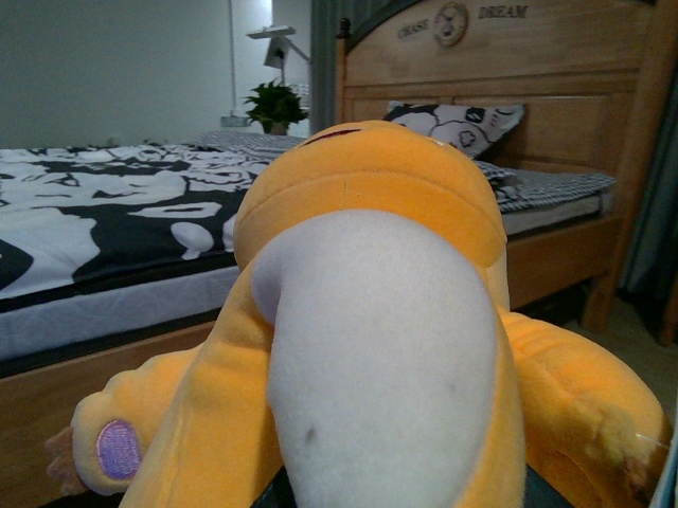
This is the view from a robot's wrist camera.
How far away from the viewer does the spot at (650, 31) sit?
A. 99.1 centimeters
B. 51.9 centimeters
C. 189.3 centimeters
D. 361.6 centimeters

A.

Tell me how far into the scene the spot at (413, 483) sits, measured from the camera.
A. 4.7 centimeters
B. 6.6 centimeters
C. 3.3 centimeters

B.

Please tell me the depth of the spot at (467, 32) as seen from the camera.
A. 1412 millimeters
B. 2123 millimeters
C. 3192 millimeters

A.

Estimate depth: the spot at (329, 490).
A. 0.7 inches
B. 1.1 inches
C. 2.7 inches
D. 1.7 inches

C.

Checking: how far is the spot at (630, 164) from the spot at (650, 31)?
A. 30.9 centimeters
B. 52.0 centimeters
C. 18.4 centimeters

A.

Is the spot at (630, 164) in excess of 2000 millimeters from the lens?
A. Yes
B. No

B.

